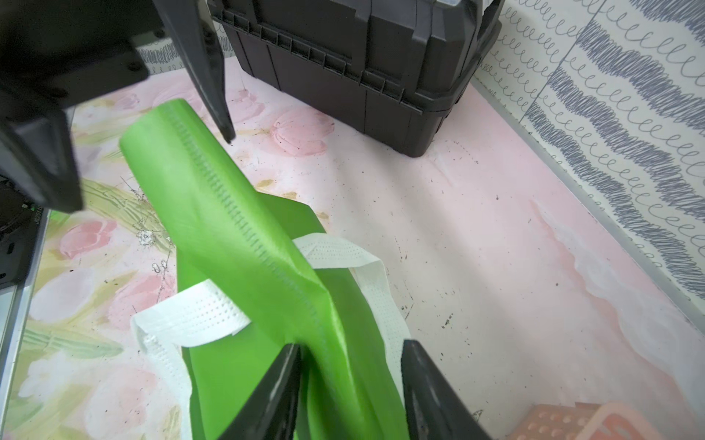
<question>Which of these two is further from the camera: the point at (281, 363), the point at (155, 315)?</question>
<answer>The point at (155, 315)</answer>
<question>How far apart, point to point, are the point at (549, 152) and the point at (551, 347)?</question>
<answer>About 0.295 metres</answer>
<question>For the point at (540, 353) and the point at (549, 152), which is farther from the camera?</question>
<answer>The point at (549, 152)</answer>
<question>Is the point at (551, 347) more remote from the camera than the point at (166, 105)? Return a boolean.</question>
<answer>True</answer>
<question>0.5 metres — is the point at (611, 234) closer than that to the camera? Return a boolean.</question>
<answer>True</answer>
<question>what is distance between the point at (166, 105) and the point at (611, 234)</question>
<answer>About 0.502 metres</answer>
